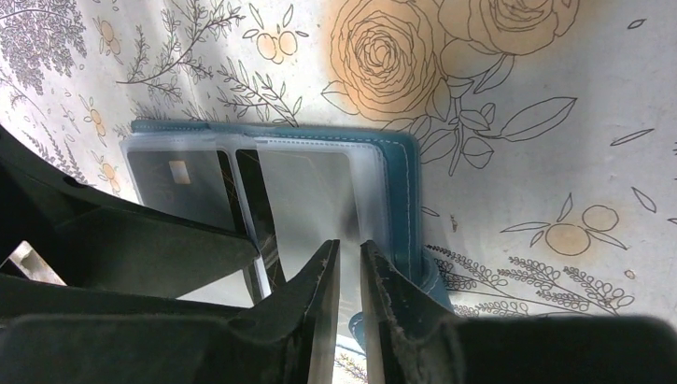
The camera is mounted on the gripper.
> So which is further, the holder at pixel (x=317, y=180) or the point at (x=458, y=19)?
That's the holder at pixel (x=317, y=180).
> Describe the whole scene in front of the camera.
A blue holder with clear plastic pockets lies open on a surface with a floral pattern of line-drawn flowers, leaves and orange fruit. The pockets appear to hold flat, card-like pieces in grey and black. Black gripper parts reach in from the left and bottom of the view.
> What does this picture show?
It shows a robot-style black gripper over a blue card holder with clear pockets, resting on a floral-patterned surface.
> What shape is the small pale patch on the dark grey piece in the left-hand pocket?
Roughly rectangular
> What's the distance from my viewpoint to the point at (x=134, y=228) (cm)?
The camera is 16.9 cm from the point at (x=134, y=228).
